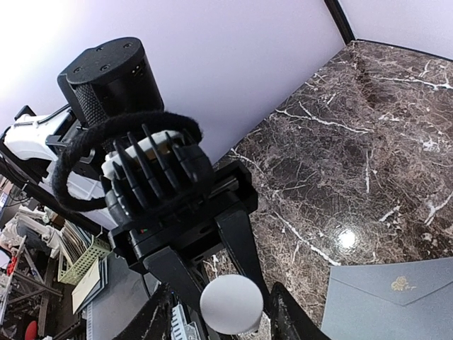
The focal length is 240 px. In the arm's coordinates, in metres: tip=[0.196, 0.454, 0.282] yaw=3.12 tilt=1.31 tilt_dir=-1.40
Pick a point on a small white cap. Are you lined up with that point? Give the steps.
Small white cap: pixel (231, 297)
Going straight down, the gripper lands at: (220, 293)
Error right in the picture ≈ 0.011 m
Error up in the picture ≈ -0.006 m
Picture right, in the arm's axes = (cos(yaw), sin(yaw)) = (cos(3.12), sin(3.12)) = (-1.000, 0.022)
Picture up, in the arm's axes = (-sin(yaw), cos(yaw)) = (-0.022, -1.000)
Move = error right * picture right + error up * picture up = 0.011 * (-1.000, 0.022) + (-0.006) * (-0.022, -1.000) = (-0.011, 0.006) m
Goal = tip + move = (0.196, 0.454) + (-0.011, 0.006) = (0.185, 0.460) m
Length of the move = sqrt((-0.011)^2 + 0.006^2) = 0.013 m
Lined up (within 0.02 m)? 0.013 < 0.02, so yes
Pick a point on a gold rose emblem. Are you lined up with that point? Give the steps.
Gold rose emblem: pixel (400, 285)
Going straight down, the gripper lands at: (220, 293)
Error right in the picture ≈ 0.093 m
Error up in the picture ≈ 0.030 m
Picture right, in the arm's axes = (cos(yaw), sin(yaw)) = (cos(3.12), sin(3.12)) = (-1.000, 0.022)
Picture up, in the arm's axes = (-sin(yaw), cos(yaw)) = (-0.022, -1.000)
Move = error right * picture right + error up * picture up = 0.093 * (-1.000, 0.022) + 0.030 * (-0.022, -1.000) = (-0.094, -0.028) m
Goal = tip + move = (0.196, 0.454) + (-0.094, -0.028) = (0.102, 0.426) m
Length of the move = sqrt((-0.094)^2 + (-0.028)^2) = 0.098 m
Lined up (within 0.02 m)? 0.098 >= 0.02, so no
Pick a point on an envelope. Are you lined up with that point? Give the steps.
Envelope: pixel (401, 301)
Going straight down, the gripper lands at: (220, 293)
Error right in the picture ≈ 0.089 m
Error up in the picture ≈ 0.009 m (as if seen from straight overhead; perspective puts the point's pixel below the landing spot)
Picture right, in the arm's axes = (cos(yaw), sin(yaw)) = (cos(3.12), sin(3.12)) = (-1.000, 0.022)
Picture up, in the arm's axes = (-sin(yaw), cos(yaw)) = (-0.022, -1.000)
Move = error right * picture right + error up * picture up = 0.089 * (-1.000, 0.022) + 0.009 * (-0.022, -1.000) = (-0.089, -0.007) m
Goal = tip + move = (0.196, 0.454) + (-0.089, -0.007) = (0.107, 0.447) m
Length of the move = sqrt((-0.089)^2 + (-0.007)^2) = 0.089 m
Lined up (within 0.02 m)? 0.089 >= 0.02, so no
